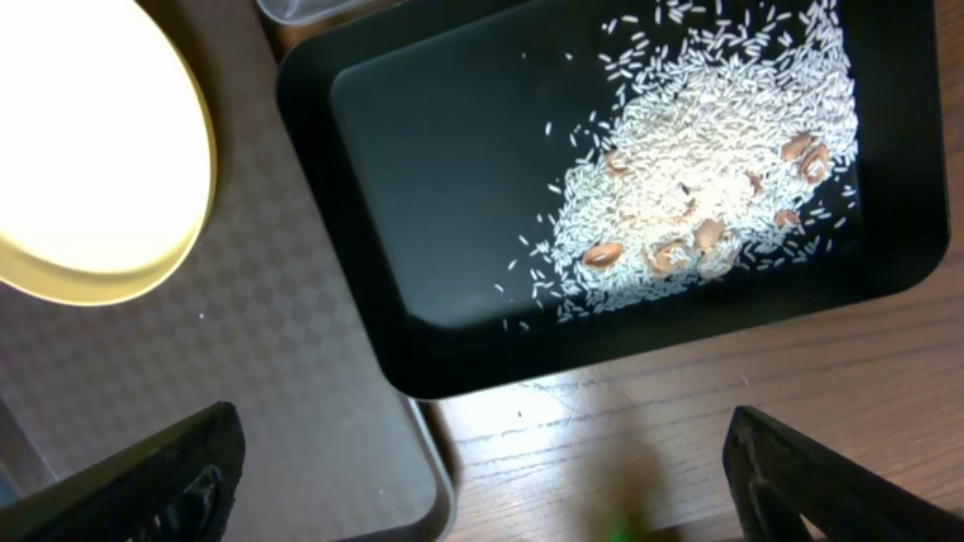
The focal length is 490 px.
What planar nudge makes the fingers point straight at the black tray @ <416, 100> in centimeters? No need to be exact. Reply in plain English.
Answer:
The move is 3 centimeters left and 5 centimeters up.
The black tray @ <416, 100> is how far from the camera in centimeters? No need to be exact. Reply in plain English.
Answer:
That's 25 centimeters.
